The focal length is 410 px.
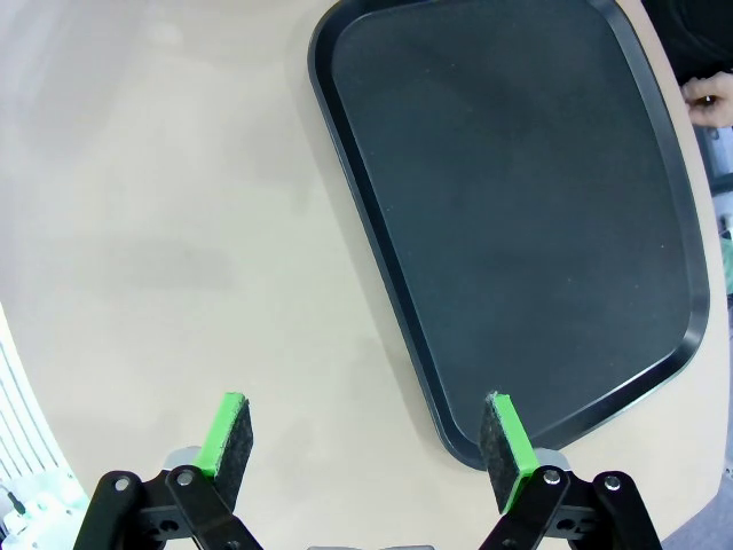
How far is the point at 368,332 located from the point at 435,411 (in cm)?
6.7

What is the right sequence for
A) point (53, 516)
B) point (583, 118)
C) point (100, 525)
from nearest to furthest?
point (100, 525) → point (583, 118) → point (53, 516)

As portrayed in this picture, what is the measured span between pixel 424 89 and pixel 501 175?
7.5cm

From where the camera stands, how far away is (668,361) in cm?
28.1

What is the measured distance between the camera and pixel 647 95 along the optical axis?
10.11 inches

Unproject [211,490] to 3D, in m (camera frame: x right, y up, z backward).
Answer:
(-0.036, -0.048, -0.083)

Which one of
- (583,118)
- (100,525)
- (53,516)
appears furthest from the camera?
(53,516)

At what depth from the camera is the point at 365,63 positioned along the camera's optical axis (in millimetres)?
239

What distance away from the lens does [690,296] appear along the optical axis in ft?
0.921

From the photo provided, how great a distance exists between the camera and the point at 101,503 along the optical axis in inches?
2.83

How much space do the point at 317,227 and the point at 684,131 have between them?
1.068 ft

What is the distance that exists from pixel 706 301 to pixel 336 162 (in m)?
0.326

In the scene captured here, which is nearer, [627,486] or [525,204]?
[627,486]

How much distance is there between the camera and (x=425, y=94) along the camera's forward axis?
0.801 ft

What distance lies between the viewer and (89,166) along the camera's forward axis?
0.230 metres

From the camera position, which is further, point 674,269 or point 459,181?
point 674,269

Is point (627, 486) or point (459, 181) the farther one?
point (459, 181)

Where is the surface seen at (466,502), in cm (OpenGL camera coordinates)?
(7.5, -16.6, -28.0)

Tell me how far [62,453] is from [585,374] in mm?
415

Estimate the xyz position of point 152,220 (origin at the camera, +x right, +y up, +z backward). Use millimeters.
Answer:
(-138, 41, -239)

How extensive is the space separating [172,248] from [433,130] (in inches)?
7.15

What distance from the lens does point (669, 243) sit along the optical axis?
27.3cm

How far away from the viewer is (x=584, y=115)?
256mm
